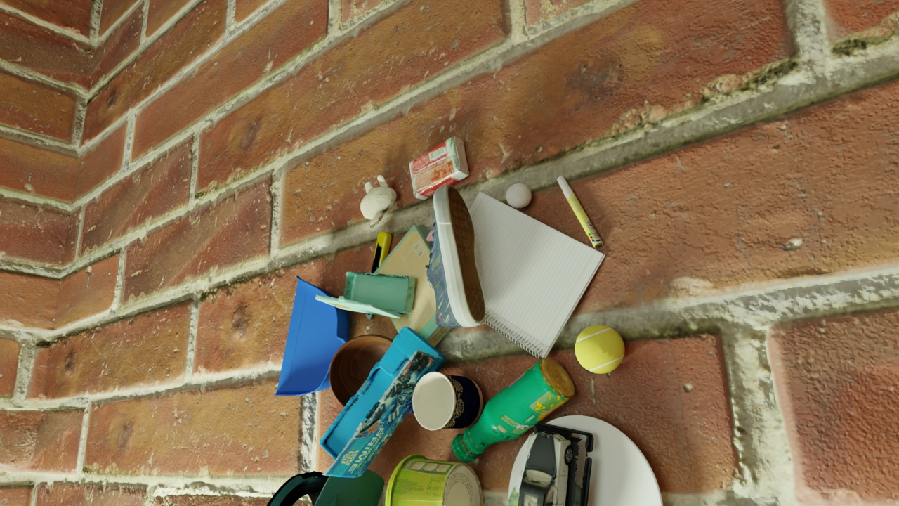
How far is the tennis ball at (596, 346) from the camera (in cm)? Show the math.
Edge pixels: (574, 349), (625, 349)
Actual size across the view ≈ 6.9 cm
Size in the image = 625 − 574 = 51 px
Focal length ≈ 640 px
Depth = focal length × actual size ÷ size in the image = 640 × 6.9 ÷ 51 = 86.6 cm
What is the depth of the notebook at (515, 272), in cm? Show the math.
Edge pixels: (433, 196), (594, 277)
Actual size across the view ≈ 27.8 cm
Size in the image = √((594 − 433)² + (277 − 196)²) = 180 px
Depth = focal length × actual size ÷ size in the image = 640 × 27.8 ÷ 180 = 98.8 cm
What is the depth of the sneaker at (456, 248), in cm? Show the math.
Edge pixels: (441, 186), (461, 327)
Actual size across the view ≈ 22.2 cm
Size in the image = √((461 − 441)² + (327 − 186)²) = 142 px
Depth = focal length × actual size ÷ size in the image = 640 × 22.2 ÷ 142 = 100.1 cm
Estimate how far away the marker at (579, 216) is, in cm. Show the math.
Edge pixels: (559, 176), (599, 247)
Actual size across the view ≈ 12.2 cm
Size in the image = √((599 − 559)² + (247 − 176)²) = 81 px
Depth = focal length × actual size ÷ size in the image = 640 × 12.2 ÷ 81 = 96.4 cm
